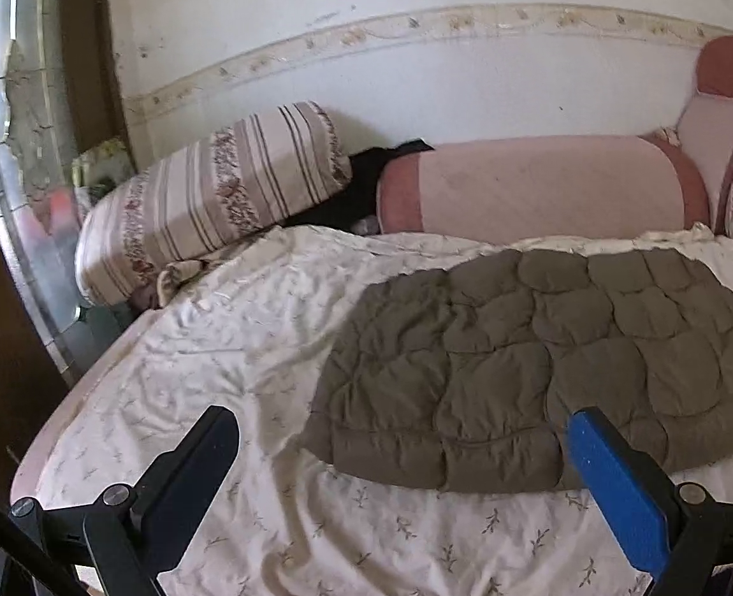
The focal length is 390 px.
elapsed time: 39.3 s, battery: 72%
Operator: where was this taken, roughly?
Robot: it's indoors, looking at a bed against a pale wall with a decorative border.
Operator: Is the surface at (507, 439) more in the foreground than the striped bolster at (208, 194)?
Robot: Yes
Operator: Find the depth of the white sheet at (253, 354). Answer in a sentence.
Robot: Relative to the camera, the white sheet at (253, 354) sits at a depth of 593 mm.
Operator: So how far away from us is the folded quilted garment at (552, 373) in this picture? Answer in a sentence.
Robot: Relative to the camera, the folded quilted garment at (552, 373) sits at a depth of 325 mm.
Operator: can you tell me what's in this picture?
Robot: a dark, puffy quilted item lies on a pale patterned sheet, with a striped pillow and pink cushions behind it and two gripper fingers in front.
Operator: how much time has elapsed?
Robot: 39.3 seconds have elapsed.
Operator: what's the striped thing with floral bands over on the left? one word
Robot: pillow
